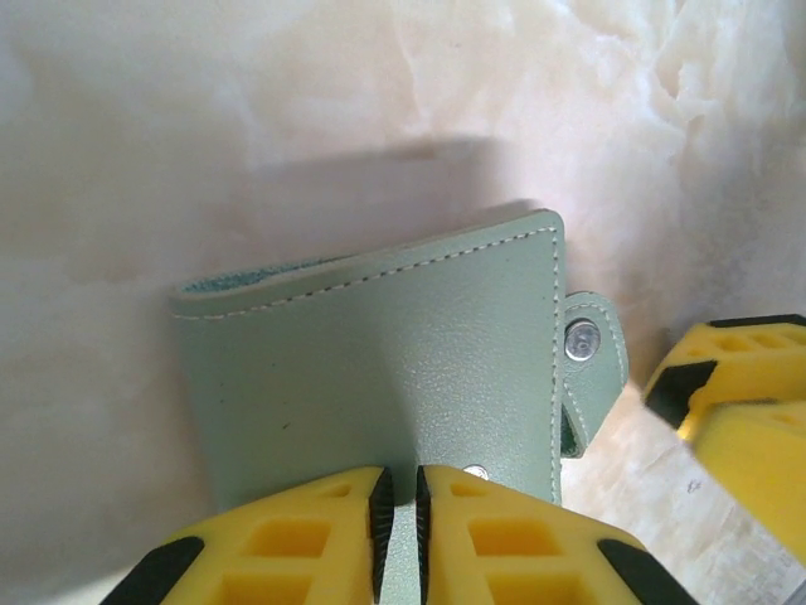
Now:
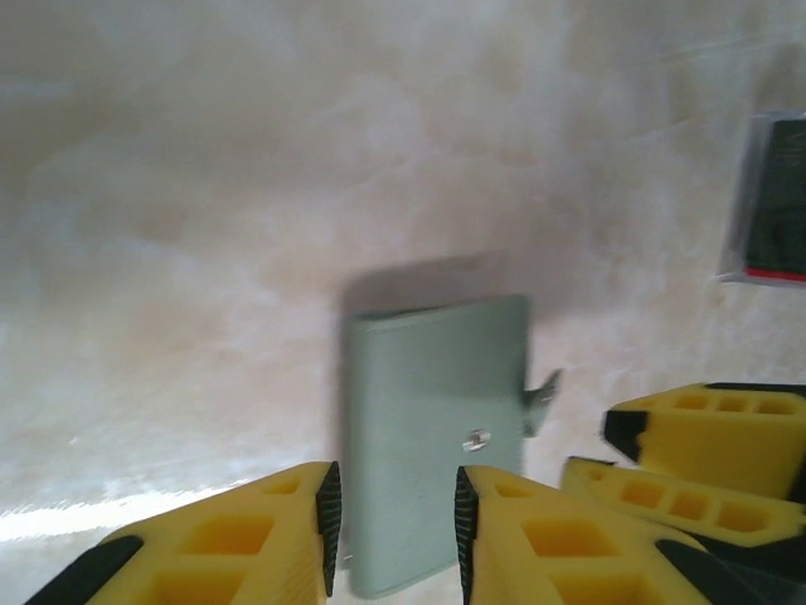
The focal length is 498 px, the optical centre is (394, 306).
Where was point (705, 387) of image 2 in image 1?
moved
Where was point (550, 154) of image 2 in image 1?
out of view
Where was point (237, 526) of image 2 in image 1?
on the gripper
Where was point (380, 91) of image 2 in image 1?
out of view
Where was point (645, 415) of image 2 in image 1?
moved
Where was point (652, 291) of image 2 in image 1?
[744, 175]
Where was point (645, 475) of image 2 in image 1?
moved
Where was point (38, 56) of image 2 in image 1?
out of view
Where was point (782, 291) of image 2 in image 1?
out of view
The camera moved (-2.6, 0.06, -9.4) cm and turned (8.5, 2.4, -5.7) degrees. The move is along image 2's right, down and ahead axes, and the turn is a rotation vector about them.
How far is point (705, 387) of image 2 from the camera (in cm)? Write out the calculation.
In image 1: it moved, so can't triangulate
Depth by eye: about 17.6 cm
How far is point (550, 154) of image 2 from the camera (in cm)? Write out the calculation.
In image 1: out of view, so can't triangulate
Depth by eye: about 20.5 cm
